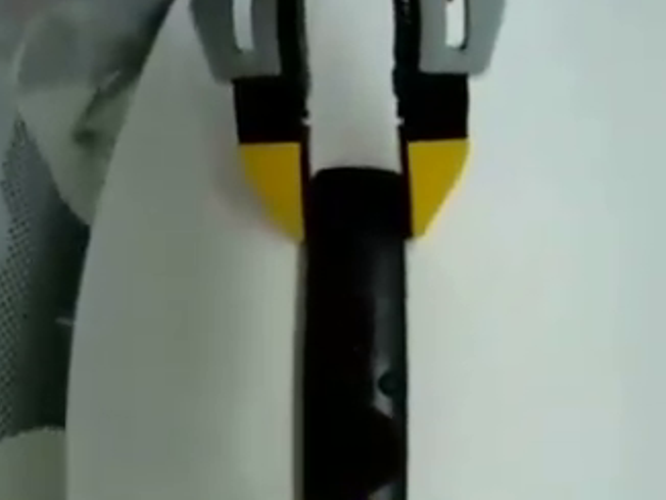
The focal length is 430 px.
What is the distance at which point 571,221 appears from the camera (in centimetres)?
17.5

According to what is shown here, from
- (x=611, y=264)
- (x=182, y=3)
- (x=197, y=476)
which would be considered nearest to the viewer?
(x=197, y=476)

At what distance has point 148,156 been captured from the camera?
193 mm

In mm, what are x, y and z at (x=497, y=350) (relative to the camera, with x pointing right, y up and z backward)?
(64, -39, -157)

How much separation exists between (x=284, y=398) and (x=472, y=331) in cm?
7.7

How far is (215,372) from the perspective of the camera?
6.22 inches

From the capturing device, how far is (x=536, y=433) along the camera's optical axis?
14.5cm

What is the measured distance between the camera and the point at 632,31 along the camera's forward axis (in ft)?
0.740

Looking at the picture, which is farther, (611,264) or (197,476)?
(611,264)

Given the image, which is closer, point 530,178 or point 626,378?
point 626,378

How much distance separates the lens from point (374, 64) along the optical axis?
20.7cm

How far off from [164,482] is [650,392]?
21.2 centimetres

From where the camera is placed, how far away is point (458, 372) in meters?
0.155

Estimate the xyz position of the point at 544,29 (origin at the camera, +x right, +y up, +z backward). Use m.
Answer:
(0.126, 0.141, -0.220)

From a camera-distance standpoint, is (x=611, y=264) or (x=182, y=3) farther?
(x=182, y=3)

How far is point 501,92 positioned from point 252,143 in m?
0.136

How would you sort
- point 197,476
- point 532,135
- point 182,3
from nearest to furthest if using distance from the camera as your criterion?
point 197,476 → point 532,135 → point 182,3

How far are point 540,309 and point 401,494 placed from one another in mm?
93

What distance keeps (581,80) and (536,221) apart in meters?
0.105

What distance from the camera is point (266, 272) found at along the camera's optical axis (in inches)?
6.73

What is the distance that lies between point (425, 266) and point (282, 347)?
65mm

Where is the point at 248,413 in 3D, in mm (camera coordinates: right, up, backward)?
(-33, -61, -152)

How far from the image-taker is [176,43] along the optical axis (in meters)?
0.221
